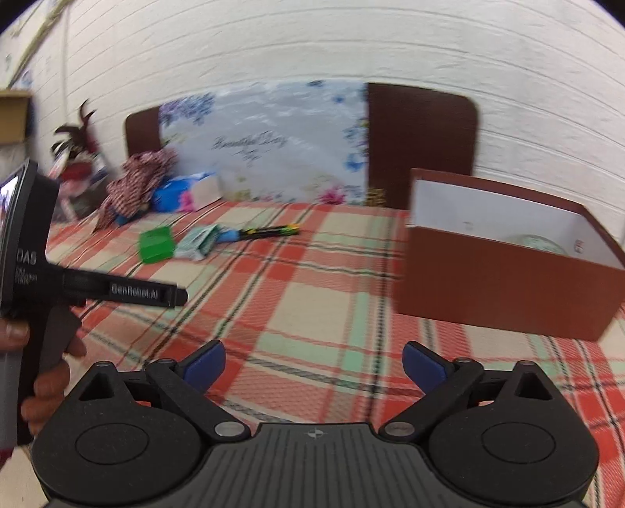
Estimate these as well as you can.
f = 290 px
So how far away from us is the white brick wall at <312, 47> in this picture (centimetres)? approx. 42.6 centimetres
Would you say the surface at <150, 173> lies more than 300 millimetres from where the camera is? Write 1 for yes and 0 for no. 1
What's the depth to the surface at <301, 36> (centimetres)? approx. 41.8 centimetres
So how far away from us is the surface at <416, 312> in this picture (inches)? approx. 11.3 inches
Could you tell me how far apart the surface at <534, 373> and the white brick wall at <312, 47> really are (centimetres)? approx. 59.0 centimetres
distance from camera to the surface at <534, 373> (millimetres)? approx. 70 millimetres
